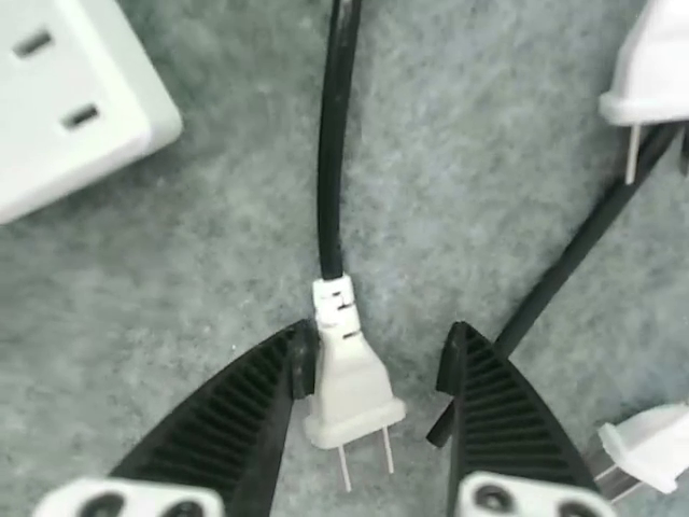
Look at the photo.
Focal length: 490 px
Could you estimate how far the white outlet near (65, 91) is from the camera?
Options: 2.8 cm | 4.8 cm | 14.7 cm | 8.4 cm
8.4 cm
So how far away from us is the white two-prong plug near (350, 386) in this picture?
Options: 8.3 cm | 20.1 cm | 12.9 cm | 31.4 cm
12.9 cm
What distance is the spot at pixel (484, 450) from the camera at?
Options: 8.6 cm | 15.7 cm
8.6 cm
I need to know: is the spot at pixel (498, 165) nearer the camera than the spot at pixel (636, 324) is?
Options: No | Yes
Yes
What's the camera depth reading for the spot at pixel (305, 471)?
Options: 14.2 cm | 66.4 cm | 30.7 cm
14.2 cm
Tell me the distance between the spot at pixel (636, 324) and the white two-prong plug near (350, 386).
Options: 15.9 cm | 8.5 cm
8.5 cm
how far away is the spot at pixel (76, 287) from the camera in this shot
Options: 11.6 cm | 6.0 cm | 22.5 cm | 3.1 cm
11.6 cm
